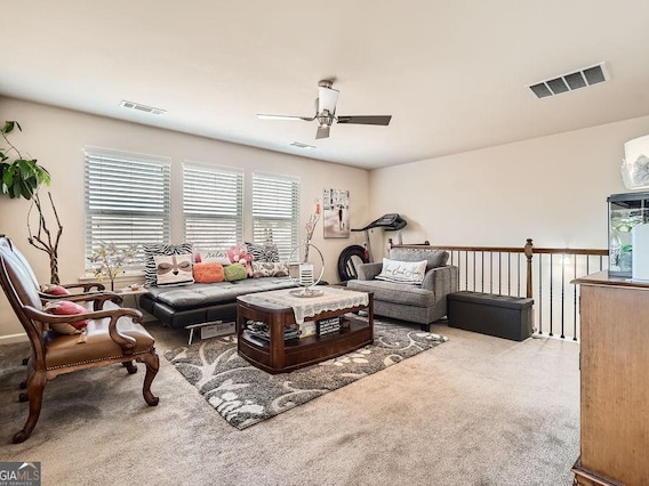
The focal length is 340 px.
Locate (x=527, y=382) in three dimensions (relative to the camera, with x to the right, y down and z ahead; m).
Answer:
(1.62, 1.11, 2.65)

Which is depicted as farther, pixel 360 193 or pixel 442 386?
pixel 360 193

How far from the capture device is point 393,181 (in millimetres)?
7028

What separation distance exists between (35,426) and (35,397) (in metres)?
0.22

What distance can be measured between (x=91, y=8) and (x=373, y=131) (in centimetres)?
329

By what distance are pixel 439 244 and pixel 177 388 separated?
4985mm

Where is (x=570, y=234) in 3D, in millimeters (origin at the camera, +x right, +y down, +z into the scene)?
(3457, -121, 4647)

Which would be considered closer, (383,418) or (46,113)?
(383,418)

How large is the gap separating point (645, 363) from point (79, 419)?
9.83 ft

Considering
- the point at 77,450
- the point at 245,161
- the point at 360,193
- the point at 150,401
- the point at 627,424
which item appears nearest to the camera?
the point at 627,424

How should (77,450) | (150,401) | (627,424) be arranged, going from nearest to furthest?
(627,424), (77,450), (150,401)

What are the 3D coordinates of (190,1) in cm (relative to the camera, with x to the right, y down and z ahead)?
(-83, -151, 213)

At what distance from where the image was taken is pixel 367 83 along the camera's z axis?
10.5 feet

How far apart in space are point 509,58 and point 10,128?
4.78 meters

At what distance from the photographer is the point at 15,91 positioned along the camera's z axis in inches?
140

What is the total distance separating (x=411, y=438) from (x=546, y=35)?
2.87 metres

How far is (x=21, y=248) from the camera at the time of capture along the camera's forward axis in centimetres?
377

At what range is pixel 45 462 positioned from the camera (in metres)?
1.76

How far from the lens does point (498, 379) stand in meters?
2.71

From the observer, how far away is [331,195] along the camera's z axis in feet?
22.2

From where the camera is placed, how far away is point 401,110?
3.89 metres

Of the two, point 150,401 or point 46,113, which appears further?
point 46,113

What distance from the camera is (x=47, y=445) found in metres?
1.90
